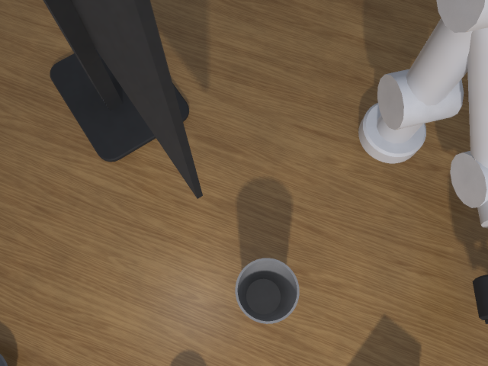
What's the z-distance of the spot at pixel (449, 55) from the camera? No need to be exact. 48 cm
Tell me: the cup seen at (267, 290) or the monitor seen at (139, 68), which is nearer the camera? the monitor
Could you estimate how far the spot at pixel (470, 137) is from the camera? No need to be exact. 55 cm
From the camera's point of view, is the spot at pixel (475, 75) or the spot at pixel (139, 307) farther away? the spot at pixel (139, 307)
